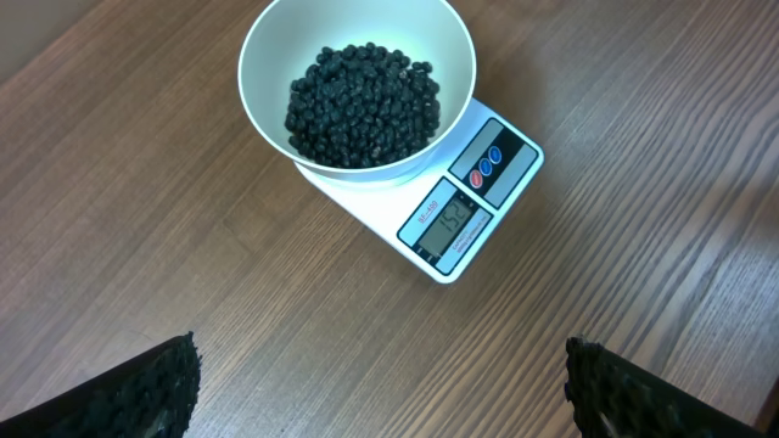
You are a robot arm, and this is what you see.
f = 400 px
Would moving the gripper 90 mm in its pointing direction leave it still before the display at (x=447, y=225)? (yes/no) Yes
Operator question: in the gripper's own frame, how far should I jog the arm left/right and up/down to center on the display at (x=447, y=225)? Right 47 mm, then down 78 mm
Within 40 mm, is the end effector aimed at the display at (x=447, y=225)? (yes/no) No
